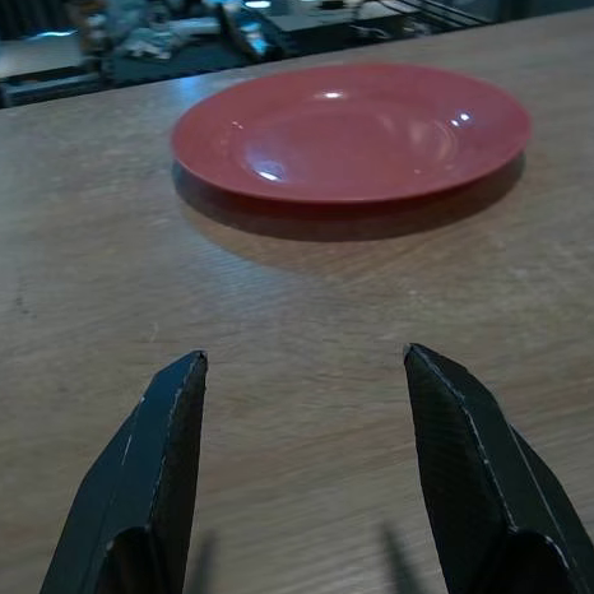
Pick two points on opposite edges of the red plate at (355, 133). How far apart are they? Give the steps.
True size ≈ 20.6 cm
Endpoints: (172, 140), (529, 128)
Size in the image = √((529 - 172)² + (140 - 128)²) = 357 px
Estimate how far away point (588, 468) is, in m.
0.147
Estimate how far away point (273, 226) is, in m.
0.267
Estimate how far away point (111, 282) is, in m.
0.240
